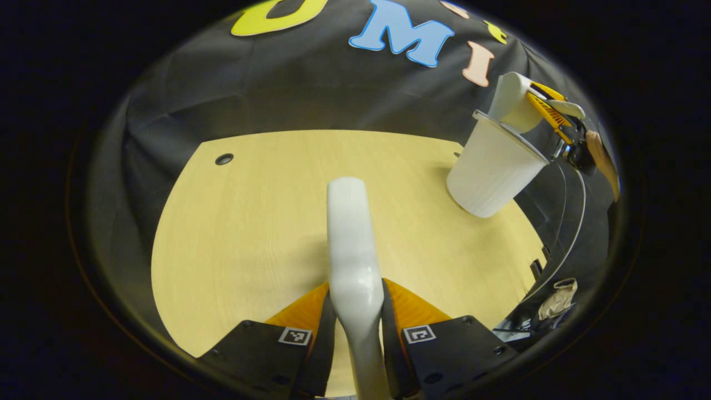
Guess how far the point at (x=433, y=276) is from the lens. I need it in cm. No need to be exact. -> About 26 centimeters.
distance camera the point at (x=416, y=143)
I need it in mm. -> Its depth is about 572 millimeters.
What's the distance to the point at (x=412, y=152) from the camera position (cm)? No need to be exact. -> It's about 52 centimeters away.
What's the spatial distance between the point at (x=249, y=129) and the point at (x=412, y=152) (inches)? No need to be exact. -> About 20 inches apart.
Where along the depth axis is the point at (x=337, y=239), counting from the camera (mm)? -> 128 millimeters from the camera.
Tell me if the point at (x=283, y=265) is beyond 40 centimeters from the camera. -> No.
